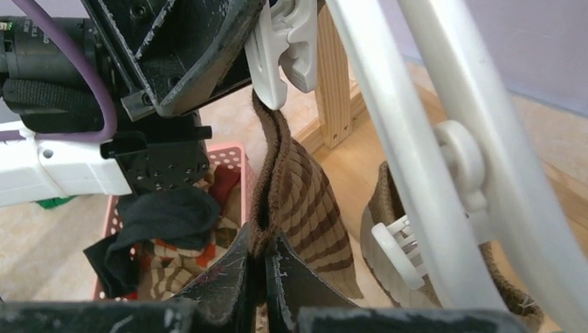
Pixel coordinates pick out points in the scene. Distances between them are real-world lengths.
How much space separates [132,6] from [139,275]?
1.423 feet

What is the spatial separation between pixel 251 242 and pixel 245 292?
3.5cm

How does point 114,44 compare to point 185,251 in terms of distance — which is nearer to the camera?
point 114,44

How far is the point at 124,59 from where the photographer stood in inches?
5.80

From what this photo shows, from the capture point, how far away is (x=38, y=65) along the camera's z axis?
7.96 inches

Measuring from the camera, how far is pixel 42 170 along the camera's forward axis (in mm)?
258

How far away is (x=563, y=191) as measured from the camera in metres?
0.44

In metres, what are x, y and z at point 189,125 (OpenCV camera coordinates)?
(-0.076, -0.029, 0.268)

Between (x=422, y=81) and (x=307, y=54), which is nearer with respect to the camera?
(x=307, y=54)

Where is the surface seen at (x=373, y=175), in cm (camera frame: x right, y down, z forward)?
(11.2, 1.3, 54.3)

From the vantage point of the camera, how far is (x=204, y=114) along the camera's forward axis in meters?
0.69

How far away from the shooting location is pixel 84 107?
224mm

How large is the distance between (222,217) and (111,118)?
0.30m

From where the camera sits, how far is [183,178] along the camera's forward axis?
0.964 ft

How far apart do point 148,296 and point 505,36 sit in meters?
0.59

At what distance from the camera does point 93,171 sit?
0.27 metres

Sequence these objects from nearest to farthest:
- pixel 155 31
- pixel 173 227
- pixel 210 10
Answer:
pixel 210 10 < pixel 155 31 < pixel 173 227

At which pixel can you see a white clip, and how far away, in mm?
[287, 26], 110 mm
